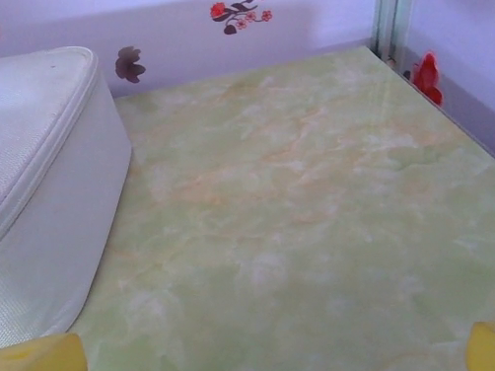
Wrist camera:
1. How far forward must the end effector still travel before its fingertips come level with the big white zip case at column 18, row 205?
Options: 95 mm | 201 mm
95 mm
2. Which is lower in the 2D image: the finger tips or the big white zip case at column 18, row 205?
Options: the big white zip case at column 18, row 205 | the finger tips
the finger tips
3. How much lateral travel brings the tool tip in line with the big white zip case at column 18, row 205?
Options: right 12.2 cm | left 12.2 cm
left 12.2 cm
